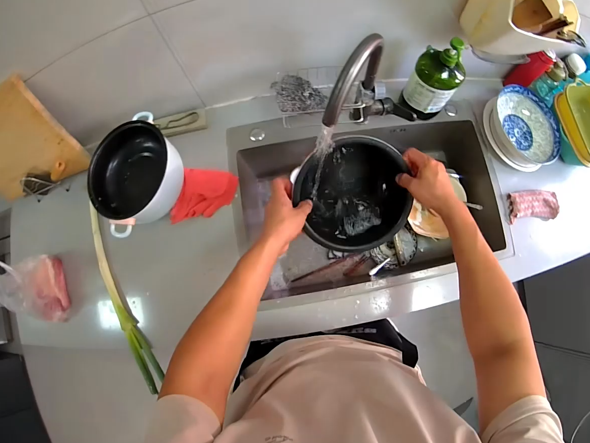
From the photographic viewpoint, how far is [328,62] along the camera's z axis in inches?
23.86

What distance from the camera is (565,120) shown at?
1.872 ft

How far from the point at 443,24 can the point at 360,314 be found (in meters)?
0.682

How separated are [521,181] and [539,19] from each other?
0.524m

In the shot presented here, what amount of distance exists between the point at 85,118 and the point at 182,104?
13.03 inches

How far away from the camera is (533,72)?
23.64 inches

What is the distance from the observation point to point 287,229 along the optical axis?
502 mm

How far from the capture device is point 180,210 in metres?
0.688

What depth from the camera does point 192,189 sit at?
27.31 inches

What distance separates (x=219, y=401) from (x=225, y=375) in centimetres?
3.7

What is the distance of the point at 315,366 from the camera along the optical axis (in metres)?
0.419

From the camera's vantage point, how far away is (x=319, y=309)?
0.665m

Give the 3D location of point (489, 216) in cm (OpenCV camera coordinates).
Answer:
(51.1, -1.5, 70.0)

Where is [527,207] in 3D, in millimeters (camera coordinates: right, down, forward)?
(602, -39, 638)

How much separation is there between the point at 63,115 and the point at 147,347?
2.317 feet

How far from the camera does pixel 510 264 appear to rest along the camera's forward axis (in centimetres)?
63.7

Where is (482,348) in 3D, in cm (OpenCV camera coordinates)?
(25.3, 17.5, 34.1)
